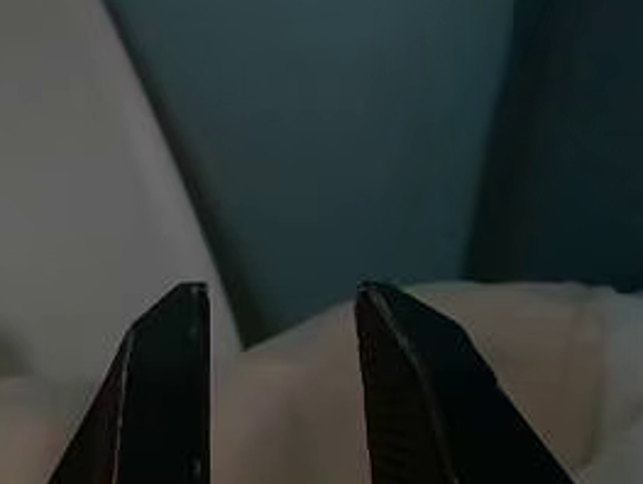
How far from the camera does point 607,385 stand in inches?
6.06

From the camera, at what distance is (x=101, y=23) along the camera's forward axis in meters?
0.41

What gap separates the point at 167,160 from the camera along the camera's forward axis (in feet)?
1.48

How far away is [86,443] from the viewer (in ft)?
0.28

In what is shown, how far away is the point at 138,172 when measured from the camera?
0.45 m

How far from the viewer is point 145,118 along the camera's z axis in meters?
0.44

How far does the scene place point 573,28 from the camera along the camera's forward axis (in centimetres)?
45.6

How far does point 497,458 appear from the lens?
7.9 centimetres
